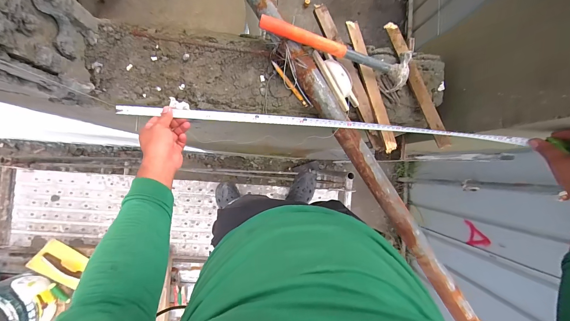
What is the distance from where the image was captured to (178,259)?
1381mm

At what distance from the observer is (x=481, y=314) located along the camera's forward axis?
1.85 meters

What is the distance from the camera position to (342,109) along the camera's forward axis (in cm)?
58.4

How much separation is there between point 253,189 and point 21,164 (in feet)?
4.10

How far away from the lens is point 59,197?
1.39 metres

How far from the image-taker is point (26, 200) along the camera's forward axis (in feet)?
4.52

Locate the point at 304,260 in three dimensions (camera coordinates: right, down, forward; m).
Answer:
(0.023, 0.115, 0.316)

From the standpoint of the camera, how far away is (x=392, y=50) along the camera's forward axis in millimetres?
655

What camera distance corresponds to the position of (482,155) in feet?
3.12

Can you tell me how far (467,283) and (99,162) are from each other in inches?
109.38

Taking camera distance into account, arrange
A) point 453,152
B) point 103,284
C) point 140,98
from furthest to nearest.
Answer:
point 453,152 → point 140,98 → point 103,284

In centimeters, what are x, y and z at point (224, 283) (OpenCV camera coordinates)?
(-7.3, 14.7, 33.0)

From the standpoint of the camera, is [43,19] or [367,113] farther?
[367,113]

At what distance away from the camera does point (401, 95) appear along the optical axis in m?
0.65

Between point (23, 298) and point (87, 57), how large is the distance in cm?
113.8

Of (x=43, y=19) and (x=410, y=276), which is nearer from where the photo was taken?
(x=410, y=276)

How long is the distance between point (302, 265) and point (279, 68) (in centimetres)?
44.6

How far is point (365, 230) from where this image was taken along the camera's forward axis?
1.368 ft

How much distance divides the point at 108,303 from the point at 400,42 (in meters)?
0.74

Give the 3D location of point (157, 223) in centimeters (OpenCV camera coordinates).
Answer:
(-20.5, 10.2, 44.2)

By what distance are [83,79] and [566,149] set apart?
93.1 centimetres

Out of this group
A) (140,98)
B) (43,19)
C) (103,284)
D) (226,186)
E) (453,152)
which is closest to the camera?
(103,284)

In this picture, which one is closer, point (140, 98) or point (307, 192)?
point (140, 98)
